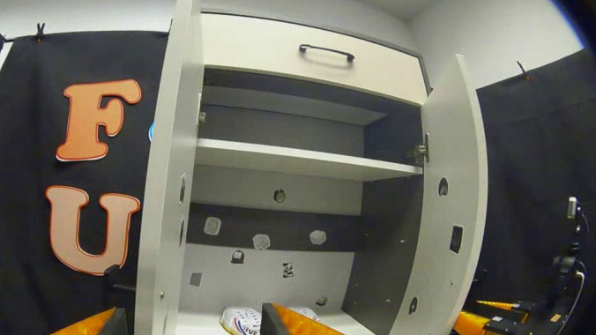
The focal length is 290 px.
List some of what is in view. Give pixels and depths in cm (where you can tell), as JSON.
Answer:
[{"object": "shoes", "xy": [245, 325]}, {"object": "shoe cabinet", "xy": [298, 151], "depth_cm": 53.0}]

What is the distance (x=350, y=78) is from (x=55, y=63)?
91.4 cm

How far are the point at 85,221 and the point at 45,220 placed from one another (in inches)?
5.84

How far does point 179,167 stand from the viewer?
23.8 cm

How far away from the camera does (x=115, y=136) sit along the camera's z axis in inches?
27.61

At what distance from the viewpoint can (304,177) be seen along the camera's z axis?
0.830m

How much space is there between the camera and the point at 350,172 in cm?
70.8

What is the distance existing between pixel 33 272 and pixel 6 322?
253mm

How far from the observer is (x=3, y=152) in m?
0.511

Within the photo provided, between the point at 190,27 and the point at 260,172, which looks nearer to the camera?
the point at 190,27

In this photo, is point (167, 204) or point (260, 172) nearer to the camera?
point (167, 204)

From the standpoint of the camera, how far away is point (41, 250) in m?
0.566

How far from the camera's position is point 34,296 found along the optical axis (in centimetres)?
52.3

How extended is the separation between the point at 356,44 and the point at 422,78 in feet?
0.661

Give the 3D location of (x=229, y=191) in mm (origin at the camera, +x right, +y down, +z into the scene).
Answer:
(-184, 75, 743)

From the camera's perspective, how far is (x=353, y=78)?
1.873 ft

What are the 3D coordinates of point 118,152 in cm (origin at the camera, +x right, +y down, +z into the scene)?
(-51.9, -5.6, 70.3)

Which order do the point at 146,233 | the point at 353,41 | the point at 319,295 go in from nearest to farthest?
the point at 146,233
the point at 353,41
the point at 319,295
